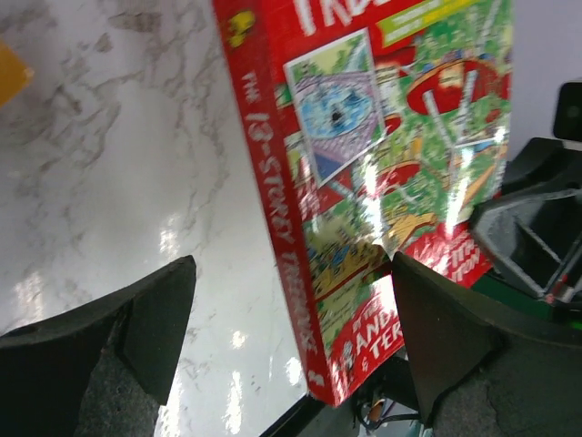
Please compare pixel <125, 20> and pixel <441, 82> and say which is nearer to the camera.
pixel <441, 82>
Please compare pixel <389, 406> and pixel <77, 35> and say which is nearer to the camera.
pixel <77, 35>
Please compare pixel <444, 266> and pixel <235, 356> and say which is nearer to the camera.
pixel <444, 266>
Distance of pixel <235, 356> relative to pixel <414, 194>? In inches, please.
7.4in
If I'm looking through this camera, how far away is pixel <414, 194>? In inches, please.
5.7in
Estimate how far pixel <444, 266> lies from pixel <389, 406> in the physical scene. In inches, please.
18.3in
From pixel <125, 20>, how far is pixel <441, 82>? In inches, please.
5.5in
